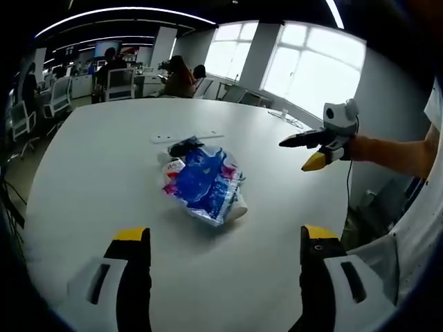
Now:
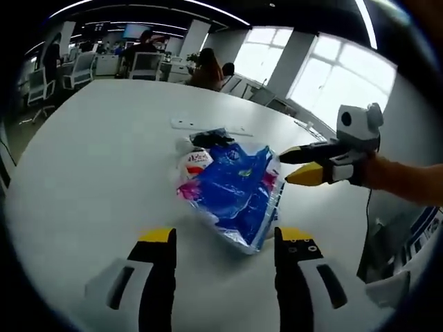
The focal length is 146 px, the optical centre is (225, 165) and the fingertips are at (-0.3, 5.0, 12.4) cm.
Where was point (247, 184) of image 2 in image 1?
[208, 178]
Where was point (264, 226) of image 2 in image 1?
[226, 206]
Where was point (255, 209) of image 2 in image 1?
[217, 195]
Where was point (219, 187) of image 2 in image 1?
[190, 183]
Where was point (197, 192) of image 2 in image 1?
[176, 189]
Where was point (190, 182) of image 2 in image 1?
[170, 183]
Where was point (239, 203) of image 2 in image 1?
[203, 192]
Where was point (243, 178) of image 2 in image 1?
[205, 175]
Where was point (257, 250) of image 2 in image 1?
[221, 222]
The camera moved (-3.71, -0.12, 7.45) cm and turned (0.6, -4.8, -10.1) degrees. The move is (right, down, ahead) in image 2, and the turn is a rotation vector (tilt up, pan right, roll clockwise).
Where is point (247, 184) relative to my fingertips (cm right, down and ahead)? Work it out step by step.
Same point in image 1: (208, 178)
Lens distortion: small
With the camera's turn undone = (208, 178) rotated by (-0.6, 4.8, 10.1) degrees = (218, 177)
Shift in x = 218 - 247 = -29 px
Pixels from centre = 218 - 225 = -7 px
Depth = (focal length · move right - pixels from centre · move ahead) / shift = (146 · (-3.71) - (-7) · 7.45) / (-29) = (-541.66 - (-52.15)) / (-29) = -489.51 / (-29) = 16.9 cm
Right of the camera = (x - centre x) · depth / focal length = (247 - 225) · 16.9 / 146 = 2.5 cm
Down from the camera = (y - centre y) · depth / focal length = (184 - 165) · 16.9 / 146 = 2.2 cm
Offset = (right, down, depth) - fingertips = (2.5, 2.2, 16.9) - (-0.3, 5.0, 12.4) = (2.8, -2.8, 4.5) cm
Between the fingers? no
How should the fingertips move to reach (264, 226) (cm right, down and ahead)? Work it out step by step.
Same point in image 1: (226, 206)
Lens distortion: too large to triangulate
Depth ≈ 15.5 cm
Right of the camera ≈ 4.6 cm
Down from the camera ≈ 7.1 cm
Offset = (right, down, depth) - fingertips = (4.6, 7.1, 15.5) - (-0.3, 5.0, 12.4) = (4.9, 2.1, 3.1) cm
Between the fingers? no
